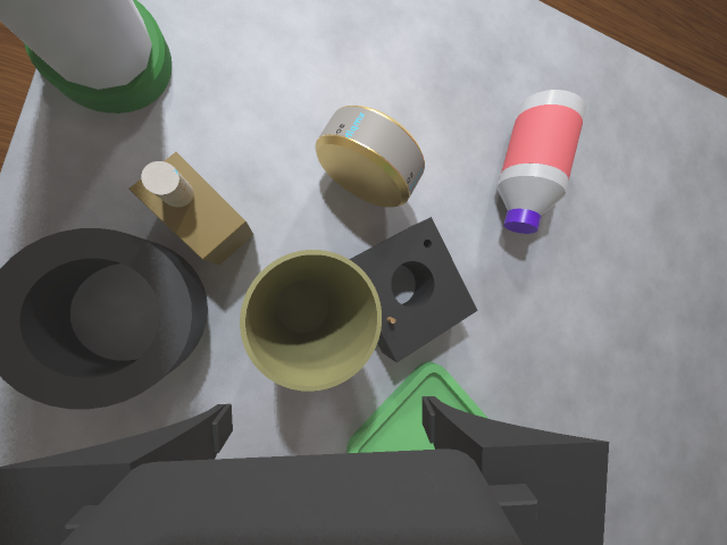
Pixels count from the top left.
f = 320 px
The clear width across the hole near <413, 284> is 1.5 inches.
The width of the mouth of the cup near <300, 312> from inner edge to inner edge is 2.7 inches.
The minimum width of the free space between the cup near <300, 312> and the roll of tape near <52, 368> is 1.8 inches.
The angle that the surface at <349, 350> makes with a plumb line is 6°.
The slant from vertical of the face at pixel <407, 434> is 90°.
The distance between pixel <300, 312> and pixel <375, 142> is 5.9 inches.
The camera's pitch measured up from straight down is 14°.
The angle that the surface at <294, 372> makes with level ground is 84°.
